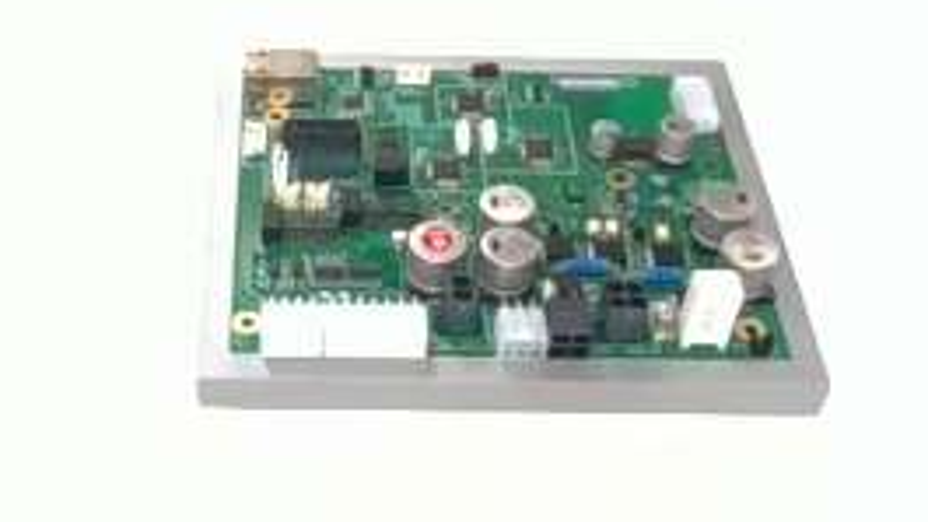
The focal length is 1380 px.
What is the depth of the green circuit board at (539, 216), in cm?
46.6
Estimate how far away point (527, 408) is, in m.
0.419
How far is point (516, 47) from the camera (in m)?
0.775
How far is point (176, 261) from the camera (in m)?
0.651
